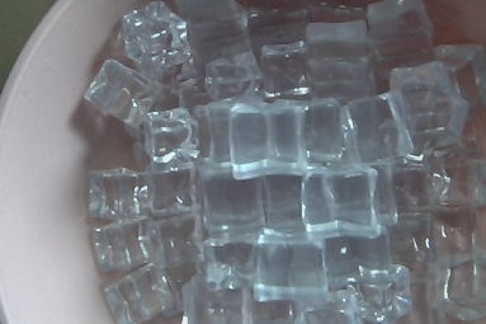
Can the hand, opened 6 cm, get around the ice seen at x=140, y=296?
yes
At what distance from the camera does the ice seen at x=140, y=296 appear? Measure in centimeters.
23.1 cm
